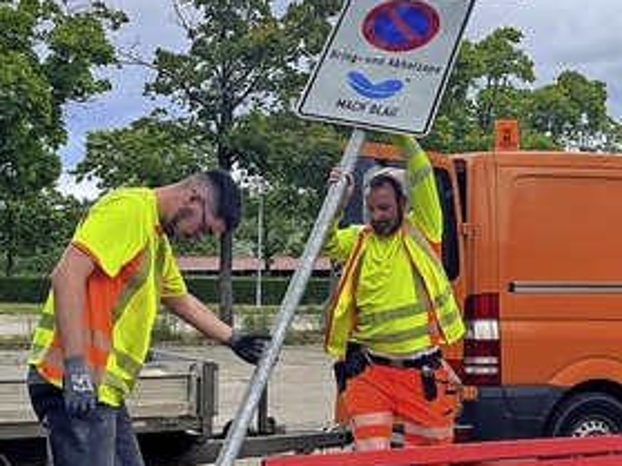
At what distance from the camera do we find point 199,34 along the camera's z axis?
76.3ft

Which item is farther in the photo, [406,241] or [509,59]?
[509,59]

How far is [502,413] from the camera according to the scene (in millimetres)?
7518

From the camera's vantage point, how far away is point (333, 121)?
4.26 meters

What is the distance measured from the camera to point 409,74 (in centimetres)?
422

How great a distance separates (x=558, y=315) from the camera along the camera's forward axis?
767 centimetres

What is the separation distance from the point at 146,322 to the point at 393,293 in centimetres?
158

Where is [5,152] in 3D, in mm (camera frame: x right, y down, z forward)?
(-4493, -1183, 20169)

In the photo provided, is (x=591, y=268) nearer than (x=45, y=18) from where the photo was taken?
Yes

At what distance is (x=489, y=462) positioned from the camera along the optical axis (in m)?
5.01

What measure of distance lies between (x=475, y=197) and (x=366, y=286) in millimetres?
1930

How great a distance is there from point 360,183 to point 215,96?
1569 cm

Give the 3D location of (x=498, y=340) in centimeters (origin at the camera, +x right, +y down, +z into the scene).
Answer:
(104, 60, 749)

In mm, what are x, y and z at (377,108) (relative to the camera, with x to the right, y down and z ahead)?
(209, -389, 4213)

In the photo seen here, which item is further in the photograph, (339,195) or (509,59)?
(509,59)

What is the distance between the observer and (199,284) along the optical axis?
151 feet

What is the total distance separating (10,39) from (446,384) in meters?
15.5

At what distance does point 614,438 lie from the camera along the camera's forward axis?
5.37 metres

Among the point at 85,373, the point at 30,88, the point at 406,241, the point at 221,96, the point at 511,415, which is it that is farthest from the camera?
the point at 221,96

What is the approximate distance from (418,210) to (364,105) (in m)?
1.85

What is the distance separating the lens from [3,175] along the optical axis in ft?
67.2

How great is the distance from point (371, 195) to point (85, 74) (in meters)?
15.7

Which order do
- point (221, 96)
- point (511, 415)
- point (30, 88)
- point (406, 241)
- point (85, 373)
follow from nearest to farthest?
point (85, 373) < point (406, 241) < point (511, 415) < point (30, 88) < point (221, 96)
